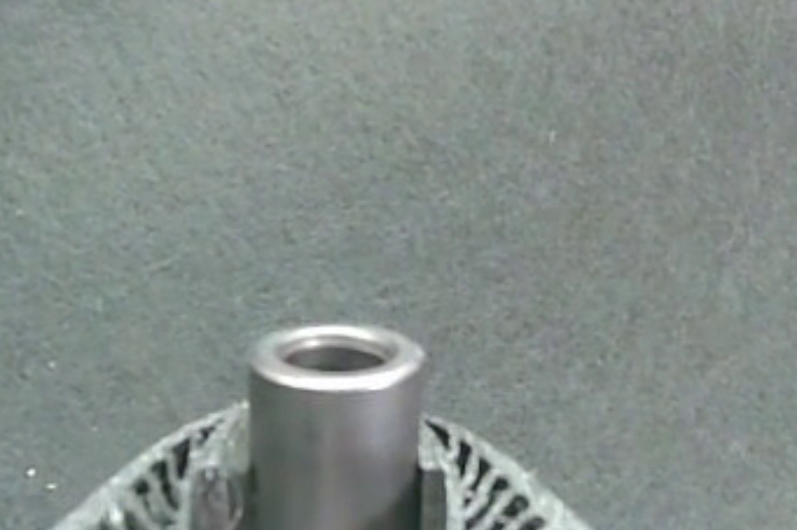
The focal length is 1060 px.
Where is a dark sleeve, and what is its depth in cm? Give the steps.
Location: (333, 500)
Endpoints: (225, 502), (422, 505)
Span in pixels = √((422 - 225)² + (505 - 502)²) = 197 px
True span ≈ 2.2 cm
Depth = focal length · true span / span in pixels = 1060 · 2.2 / 197 = 11.8 cm
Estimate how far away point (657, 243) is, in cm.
24.4
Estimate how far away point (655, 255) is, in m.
0.242
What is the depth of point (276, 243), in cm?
21.3
